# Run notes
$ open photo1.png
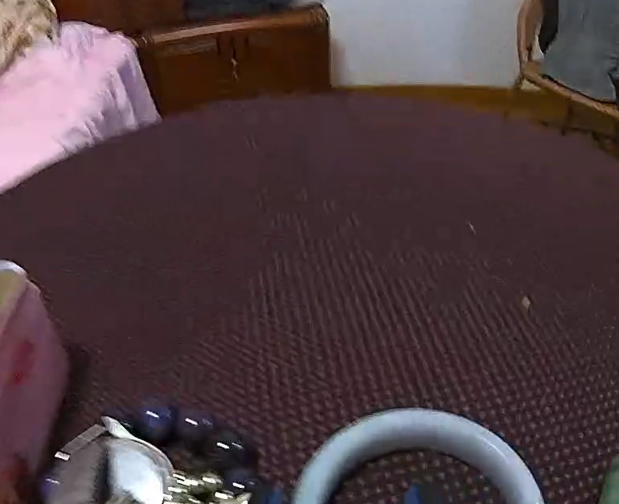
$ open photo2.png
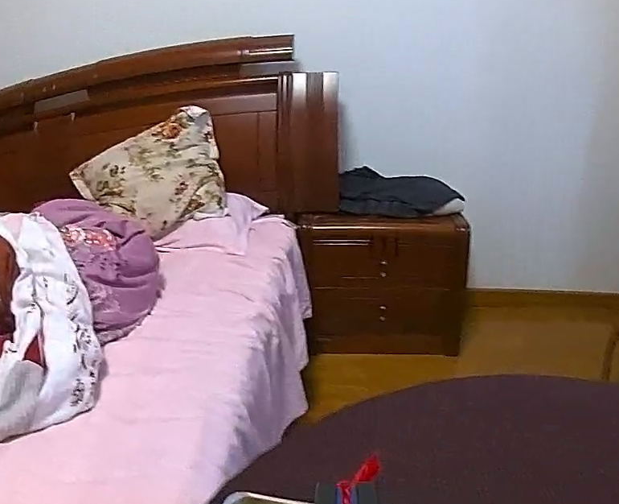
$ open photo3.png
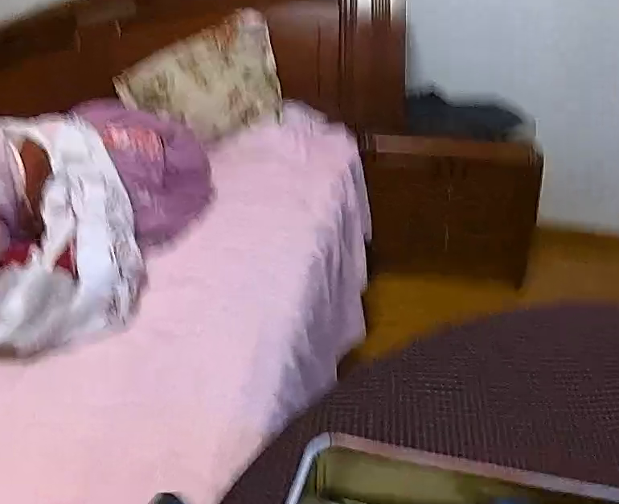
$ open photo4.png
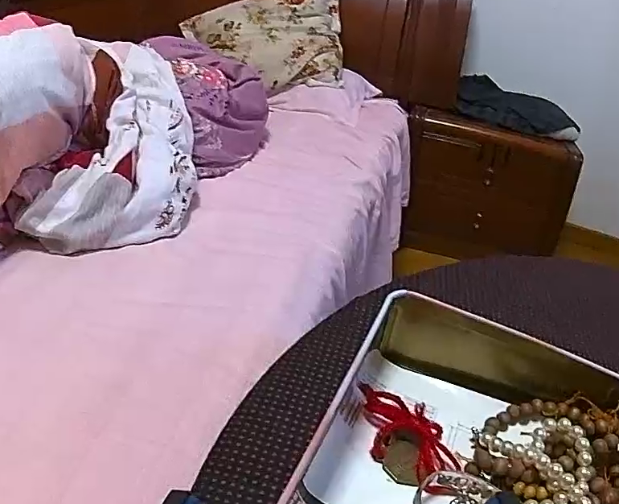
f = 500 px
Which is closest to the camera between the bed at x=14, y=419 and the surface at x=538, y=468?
the surface at x=538, y=468

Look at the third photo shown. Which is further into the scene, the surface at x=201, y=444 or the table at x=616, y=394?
the surface at x=201, y=444

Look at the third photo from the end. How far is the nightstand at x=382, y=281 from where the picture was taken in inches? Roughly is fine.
62 inches

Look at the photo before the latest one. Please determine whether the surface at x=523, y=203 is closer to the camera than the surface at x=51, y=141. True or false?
false

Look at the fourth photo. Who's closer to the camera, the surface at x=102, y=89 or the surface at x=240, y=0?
the surface at x=102, y=89

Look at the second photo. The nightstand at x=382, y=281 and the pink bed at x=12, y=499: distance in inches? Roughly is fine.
50 inches

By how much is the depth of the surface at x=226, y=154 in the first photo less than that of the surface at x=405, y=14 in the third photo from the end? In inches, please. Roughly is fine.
55 inches

